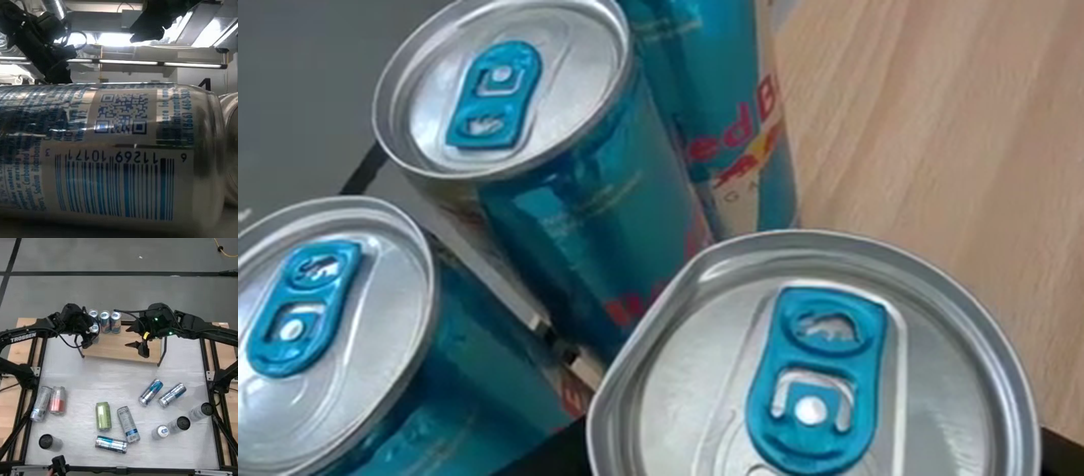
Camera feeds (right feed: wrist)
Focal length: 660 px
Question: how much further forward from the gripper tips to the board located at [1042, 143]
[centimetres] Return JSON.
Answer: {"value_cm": 16.5}

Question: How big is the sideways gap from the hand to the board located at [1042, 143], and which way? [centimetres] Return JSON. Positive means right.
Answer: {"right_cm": 11.3}

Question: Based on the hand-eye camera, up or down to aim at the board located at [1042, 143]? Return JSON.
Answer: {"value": "up"}

